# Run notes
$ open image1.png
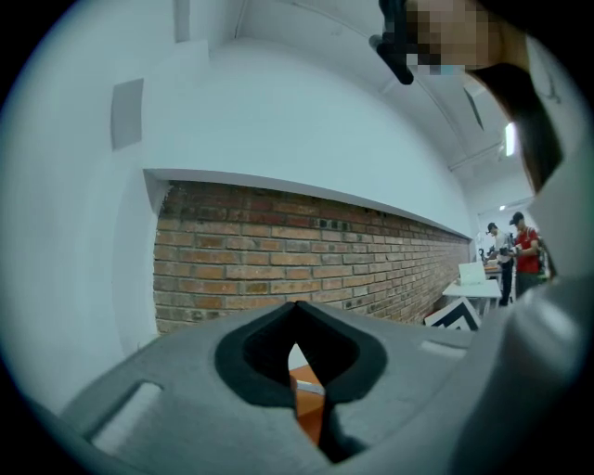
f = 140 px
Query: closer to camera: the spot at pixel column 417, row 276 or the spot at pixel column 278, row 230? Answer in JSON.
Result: {"result": "spot at pixel column 278, row 230"}
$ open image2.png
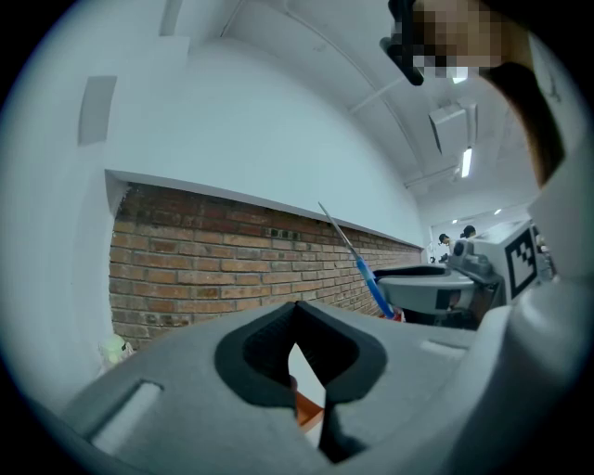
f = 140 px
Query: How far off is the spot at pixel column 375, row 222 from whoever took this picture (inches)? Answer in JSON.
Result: {"result_in": 47.0}
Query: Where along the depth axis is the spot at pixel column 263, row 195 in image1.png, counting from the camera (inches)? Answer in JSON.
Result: {"result_in": 23.5}
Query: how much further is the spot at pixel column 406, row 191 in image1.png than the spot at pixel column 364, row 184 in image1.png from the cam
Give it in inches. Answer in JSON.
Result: {"result_in": 6.6}
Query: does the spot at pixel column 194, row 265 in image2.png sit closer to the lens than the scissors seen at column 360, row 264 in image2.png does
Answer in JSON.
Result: {"result": false}
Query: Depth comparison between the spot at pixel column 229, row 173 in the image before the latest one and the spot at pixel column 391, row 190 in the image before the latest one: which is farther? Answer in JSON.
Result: {"result": "spot at pixel column 391, row 190 in the image before the latest one"}
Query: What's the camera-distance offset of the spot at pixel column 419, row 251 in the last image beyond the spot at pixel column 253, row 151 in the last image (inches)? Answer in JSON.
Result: {"result_in": 114.0}
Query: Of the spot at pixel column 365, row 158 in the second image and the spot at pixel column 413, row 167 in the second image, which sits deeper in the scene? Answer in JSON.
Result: {"result": "spot at pixel column 413, row 167 in the second image"}
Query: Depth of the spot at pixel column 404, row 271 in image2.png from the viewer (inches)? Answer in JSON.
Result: {"result_in": 5.9}
